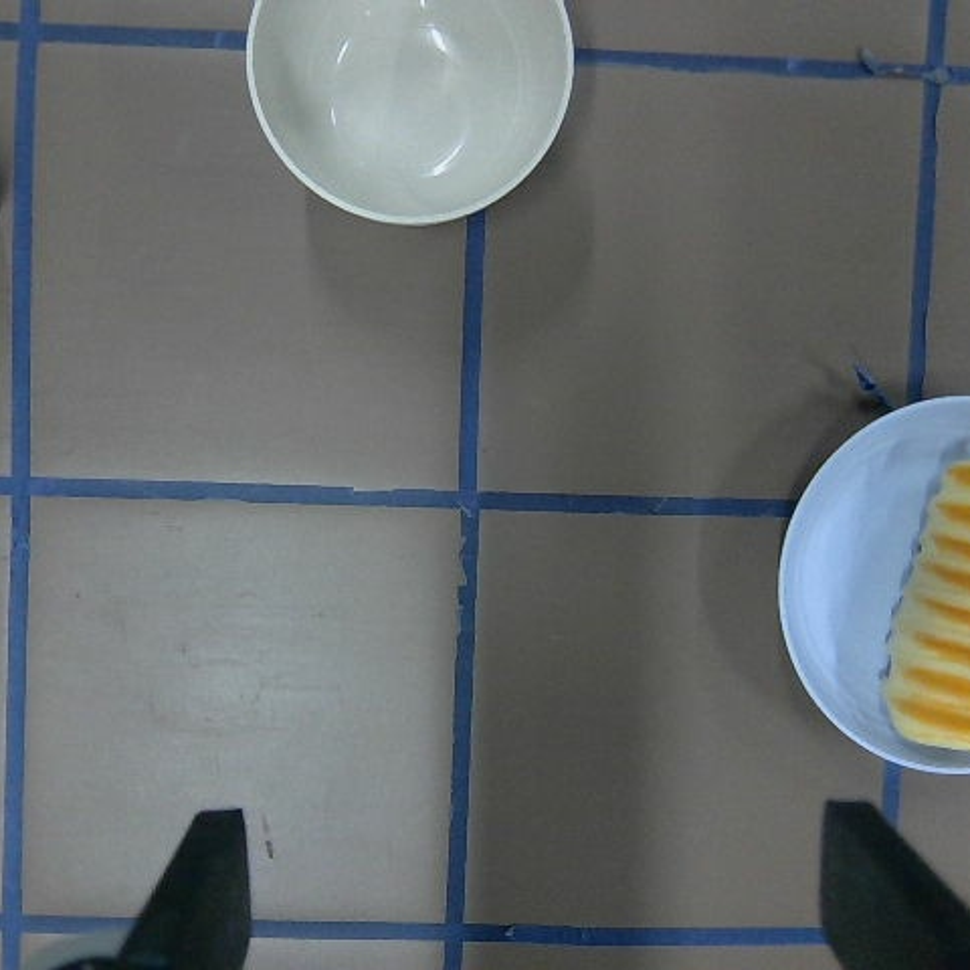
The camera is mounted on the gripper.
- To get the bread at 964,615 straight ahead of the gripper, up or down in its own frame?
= down
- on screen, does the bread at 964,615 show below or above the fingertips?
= above
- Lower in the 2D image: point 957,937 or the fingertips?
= point 957,937
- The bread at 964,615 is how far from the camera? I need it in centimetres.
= 47.3
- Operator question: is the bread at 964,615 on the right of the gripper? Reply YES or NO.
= YES
